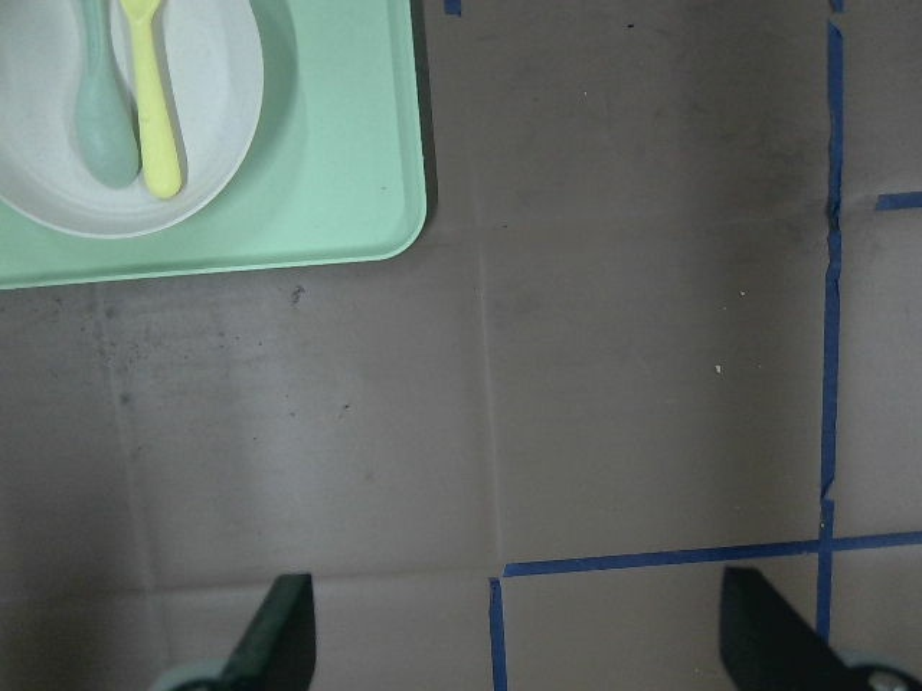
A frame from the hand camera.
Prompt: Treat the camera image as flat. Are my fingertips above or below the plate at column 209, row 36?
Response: below

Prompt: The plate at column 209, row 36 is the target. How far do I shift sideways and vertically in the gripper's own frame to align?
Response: 16.9 cm to the left, 22.1 cm up

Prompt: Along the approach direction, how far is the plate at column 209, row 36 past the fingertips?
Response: 26.8 cm

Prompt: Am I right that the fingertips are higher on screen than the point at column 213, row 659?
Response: yes

